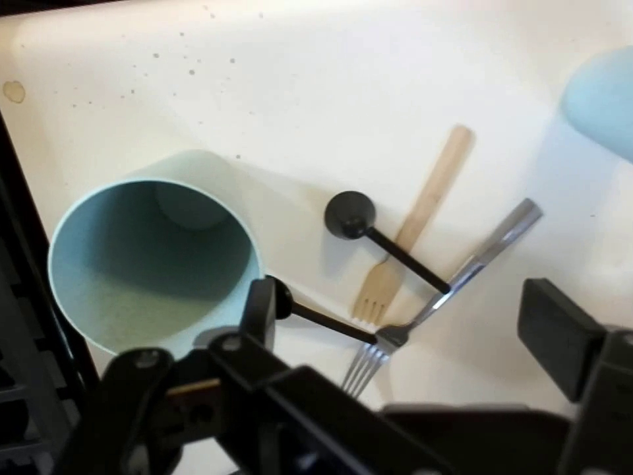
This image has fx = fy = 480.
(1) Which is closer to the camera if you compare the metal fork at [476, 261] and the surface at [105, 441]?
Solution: surface at [105, 441]
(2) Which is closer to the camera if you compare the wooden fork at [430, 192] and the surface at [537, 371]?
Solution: wooden fork at [430, 192]
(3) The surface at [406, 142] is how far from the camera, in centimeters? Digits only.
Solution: 32.1
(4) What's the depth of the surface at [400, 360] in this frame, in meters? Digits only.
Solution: 0.388
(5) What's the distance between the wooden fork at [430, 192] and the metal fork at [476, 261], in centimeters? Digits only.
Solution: 6.5
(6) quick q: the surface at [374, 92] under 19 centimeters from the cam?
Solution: No.
